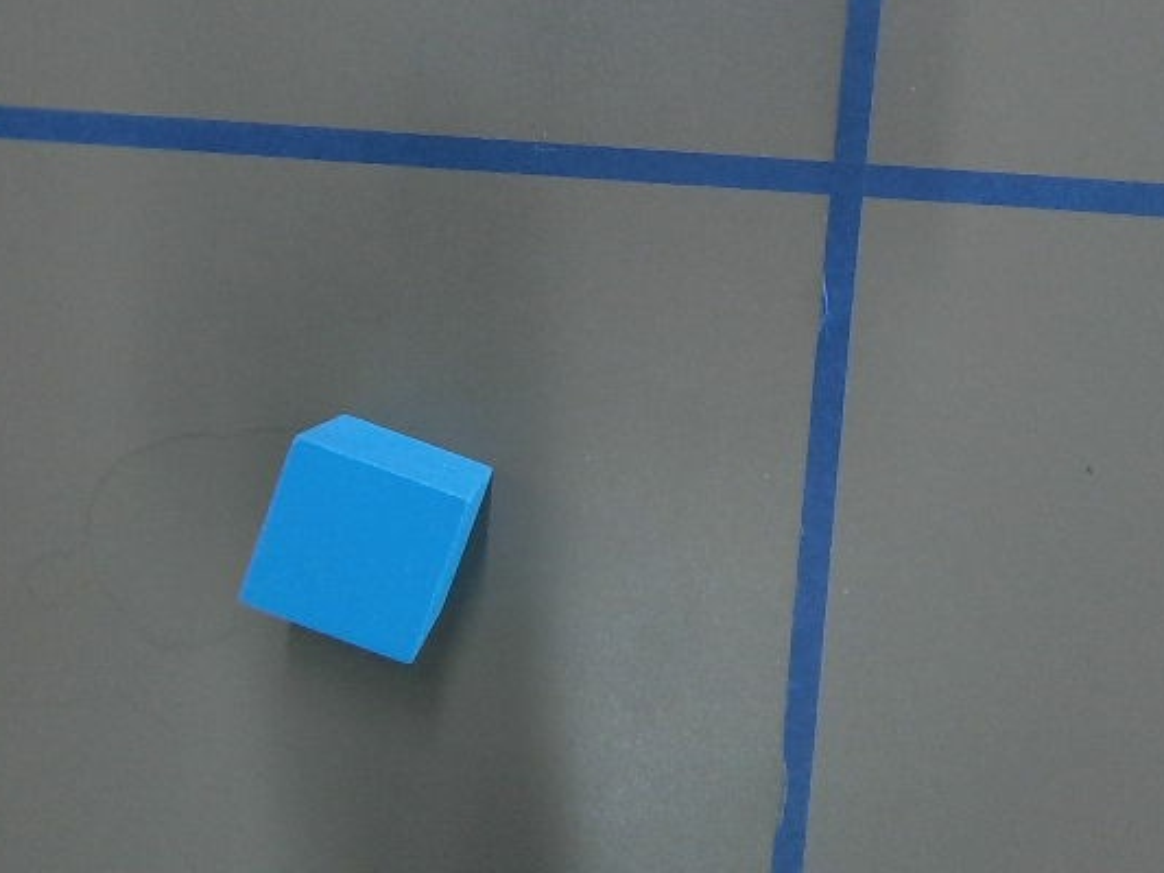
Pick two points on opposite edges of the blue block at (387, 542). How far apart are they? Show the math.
Physical size: about 5.2 cm
Opposite edges: (273, 501), (455, 567)
Apparent size = sqrt((455 - 273)^2 + (567 - 501)^2) = 194 px
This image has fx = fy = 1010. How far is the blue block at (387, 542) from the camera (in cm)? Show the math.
Distance from the camera = focal length * physical size / apparent size = 1010 * 5.2 / 194 = 27.1 cm
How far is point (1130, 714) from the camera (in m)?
0.323
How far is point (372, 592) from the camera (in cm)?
27.1
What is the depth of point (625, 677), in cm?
32.5
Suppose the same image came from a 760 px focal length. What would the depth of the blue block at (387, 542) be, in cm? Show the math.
Distance from the camera = focal length * physical size / apparent size = 760 * 5.2 / 194 = 20.4 cm
